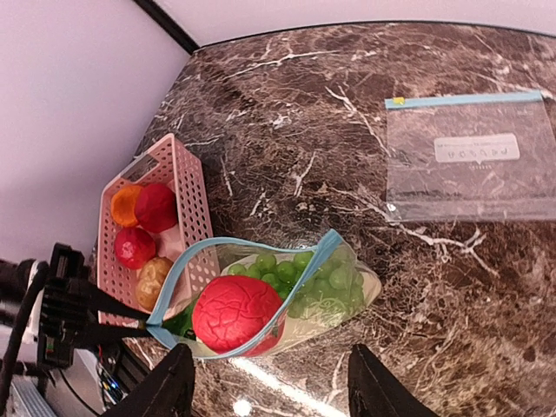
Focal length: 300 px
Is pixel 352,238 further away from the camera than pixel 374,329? Yes
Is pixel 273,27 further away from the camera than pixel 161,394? Yes
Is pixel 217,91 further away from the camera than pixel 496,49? Yes
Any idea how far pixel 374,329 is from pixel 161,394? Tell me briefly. Straight-line distance, pixel 374,329 to pixel 161,394: 28.0 cm.
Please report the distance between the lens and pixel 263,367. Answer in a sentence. The z-distance from the camera to pixel 263,367 is 33.3 cm.
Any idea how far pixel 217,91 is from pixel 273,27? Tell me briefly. Straight-line distance, pixel 217,91 to pixel 273,27: 20.8 cm.
